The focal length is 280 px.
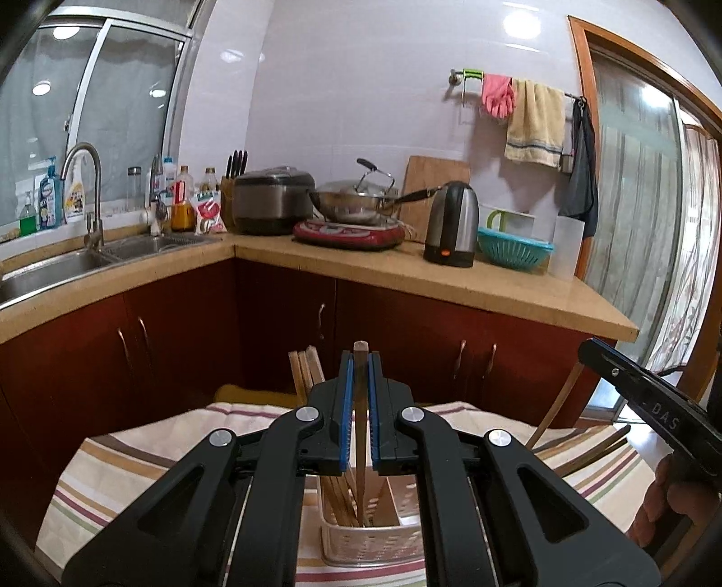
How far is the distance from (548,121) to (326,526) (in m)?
1.24

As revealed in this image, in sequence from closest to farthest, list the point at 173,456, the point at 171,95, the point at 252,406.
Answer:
the point at 173,456 → the point at 252,406 → the point at 171,95

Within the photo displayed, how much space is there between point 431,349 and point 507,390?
23.0cm

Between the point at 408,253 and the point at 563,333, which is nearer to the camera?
the point at 563,333

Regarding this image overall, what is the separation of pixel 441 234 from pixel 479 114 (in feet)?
2.19

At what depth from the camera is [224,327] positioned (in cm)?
80.6

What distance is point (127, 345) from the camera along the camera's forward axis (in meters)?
0.48

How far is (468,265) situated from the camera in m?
0.74

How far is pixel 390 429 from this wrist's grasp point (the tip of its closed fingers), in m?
0.06

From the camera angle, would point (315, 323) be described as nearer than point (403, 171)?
Yes

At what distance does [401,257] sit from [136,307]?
71.4 centimetres

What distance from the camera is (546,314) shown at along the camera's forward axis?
0.50 metres

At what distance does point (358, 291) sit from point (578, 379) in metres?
0.61

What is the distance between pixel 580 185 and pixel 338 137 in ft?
3.48

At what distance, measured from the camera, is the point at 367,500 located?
8.92 inches

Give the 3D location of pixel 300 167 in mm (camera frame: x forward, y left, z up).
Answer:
(1260, 300, 614)

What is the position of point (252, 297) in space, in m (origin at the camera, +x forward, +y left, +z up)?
(0.823, 0.341, -0.018)

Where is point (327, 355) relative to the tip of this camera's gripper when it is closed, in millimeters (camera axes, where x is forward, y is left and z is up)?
(631, 95, -142)

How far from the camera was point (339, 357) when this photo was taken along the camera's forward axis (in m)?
0.75

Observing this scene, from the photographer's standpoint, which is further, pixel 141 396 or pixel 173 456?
pixel 141 396

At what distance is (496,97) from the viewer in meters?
0.75

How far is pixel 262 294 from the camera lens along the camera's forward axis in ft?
2.63

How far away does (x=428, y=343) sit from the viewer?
63.3cm

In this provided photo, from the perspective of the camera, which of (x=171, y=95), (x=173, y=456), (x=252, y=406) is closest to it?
(x=173, y=456)

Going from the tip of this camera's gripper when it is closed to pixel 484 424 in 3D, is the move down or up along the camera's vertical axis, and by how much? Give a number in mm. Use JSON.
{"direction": "down", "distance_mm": 218}

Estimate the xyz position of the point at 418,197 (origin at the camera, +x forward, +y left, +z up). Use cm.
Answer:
(71.0, -15.5, 25.5)

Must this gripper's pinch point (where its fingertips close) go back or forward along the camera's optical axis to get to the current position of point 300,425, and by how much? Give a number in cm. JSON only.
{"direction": "back", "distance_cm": 5.9}
